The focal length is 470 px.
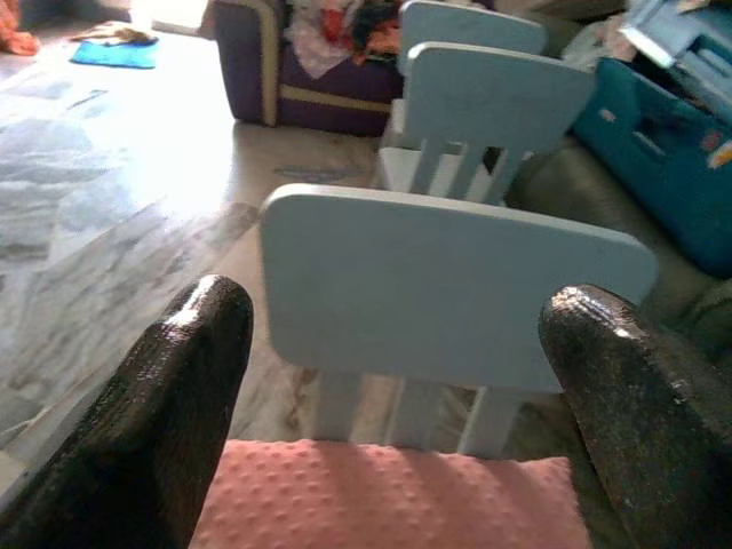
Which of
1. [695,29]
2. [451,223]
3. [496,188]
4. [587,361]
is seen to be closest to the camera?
[587,361]

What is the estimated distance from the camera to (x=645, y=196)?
0.876m

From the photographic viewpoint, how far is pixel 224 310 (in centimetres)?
8.7

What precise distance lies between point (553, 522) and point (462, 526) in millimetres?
106

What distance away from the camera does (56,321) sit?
1.022 metres

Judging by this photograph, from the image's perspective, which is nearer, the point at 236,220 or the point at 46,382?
the point at 46,382

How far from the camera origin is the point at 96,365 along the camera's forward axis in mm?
959

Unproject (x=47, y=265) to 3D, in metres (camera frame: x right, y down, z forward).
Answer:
(-0.807, -0.010, 1.144)

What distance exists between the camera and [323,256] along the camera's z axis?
414 millimetres

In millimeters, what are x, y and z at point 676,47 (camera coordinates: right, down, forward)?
(583, -422, 869)

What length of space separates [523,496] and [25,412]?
35.33 inches

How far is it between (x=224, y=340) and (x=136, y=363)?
0.064ft

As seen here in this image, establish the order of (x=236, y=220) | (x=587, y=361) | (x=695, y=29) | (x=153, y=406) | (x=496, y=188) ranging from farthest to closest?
(x=236, y=220)
(x=496, y=188)
(x=695, y=29)
(x=587, y=361)
(x=153, y=406)

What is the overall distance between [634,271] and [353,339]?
0.278 meters

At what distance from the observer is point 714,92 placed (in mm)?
776

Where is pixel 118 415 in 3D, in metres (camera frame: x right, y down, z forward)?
(-0.033, 0.019, 0.059)

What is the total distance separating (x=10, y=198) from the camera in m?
1.312

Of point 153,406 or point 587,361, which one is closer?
point 153,406

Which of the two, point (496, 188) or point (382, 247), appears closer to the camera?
point (382, 247)

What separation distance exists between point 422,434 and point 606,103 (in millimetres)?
875

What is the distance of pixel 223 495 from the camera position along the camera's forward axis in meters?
0.468

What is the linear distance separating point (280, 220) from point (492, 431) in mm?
354

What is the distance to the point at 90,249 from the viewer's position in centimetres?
120.9
